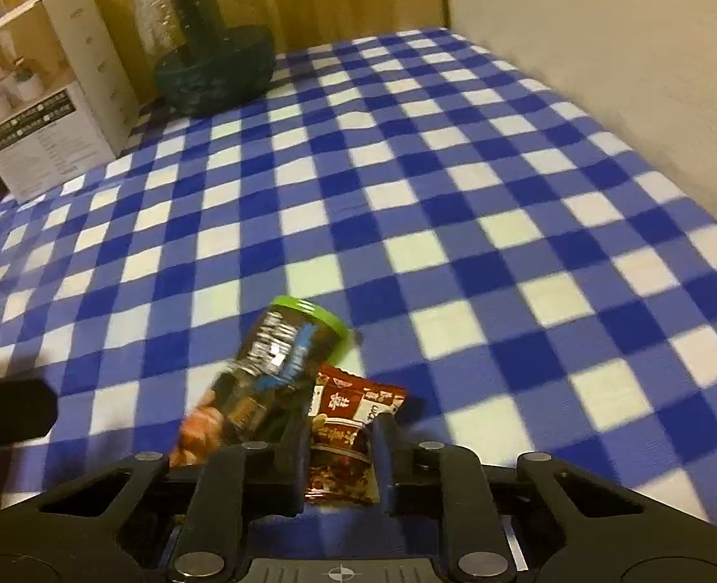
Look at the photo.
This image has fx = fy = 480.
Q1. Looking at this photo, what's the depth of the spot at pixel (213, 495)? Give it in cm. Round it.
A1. about 7 centimetres

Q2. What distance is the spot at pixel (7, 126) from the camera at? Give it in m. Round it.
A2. about 0.36 metres

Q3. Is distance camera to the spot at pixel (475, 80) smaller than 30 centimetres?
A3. no

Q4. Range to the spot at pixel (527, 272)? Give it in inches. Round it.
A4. about 9 inches

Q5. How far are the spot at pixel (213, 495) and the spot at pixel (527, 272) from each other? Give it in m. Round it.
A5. about 0.20 metres

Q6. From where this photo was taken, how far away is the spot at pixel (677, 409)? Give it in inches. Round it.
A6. about 6 inches

